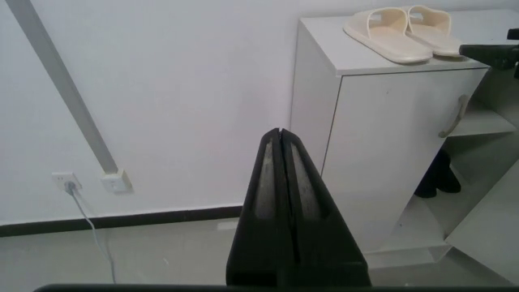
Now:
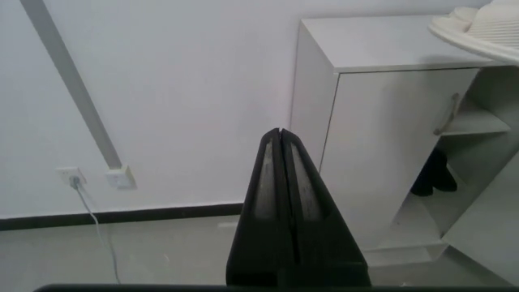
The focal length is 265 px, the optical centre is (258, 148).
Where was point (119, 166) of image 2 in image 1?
[115, 171]
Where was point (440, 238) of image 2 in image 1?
[444, 239]
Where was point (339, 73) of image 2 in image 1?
[342, 75]
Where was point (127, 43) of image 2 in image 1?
[121, 45]
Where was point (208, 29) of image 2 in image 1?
[204, 29]
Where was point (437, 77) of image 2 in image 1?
[443, 78]
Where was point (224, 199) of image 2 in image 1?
[223, 202]
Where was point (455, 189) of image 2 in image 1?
[459, 190]
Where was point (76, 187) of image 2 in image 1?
[72, 193]
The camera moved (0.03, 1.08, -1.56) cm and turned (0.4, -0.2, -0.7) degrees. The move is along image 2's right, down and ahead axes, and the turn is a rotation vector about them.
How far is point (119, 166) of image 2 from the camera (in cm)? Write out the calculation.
Same point in image 1: (115, 171)
Lens distortion: small
Corrected for the turn = (115, 171) rotated by (-0.4, 0.2, 0.7) degrees = (116, 171)
Disparity in y = 171 - 166 = 5 px, too small to triangulate
Depth by eye: about 68.9 cm
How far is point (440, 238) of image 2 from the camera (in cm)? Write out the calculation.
Same point in image 1: (444, 239)
Lens distortion: small
Corrected for the turn = (444, 239) rotated by (-0.4, 0.2, 0.7) degrees = (445, 244)
Disparity in y = 244 - 238 = 6 px, too small to triangulate
Depth by eye: about 70.7 cm
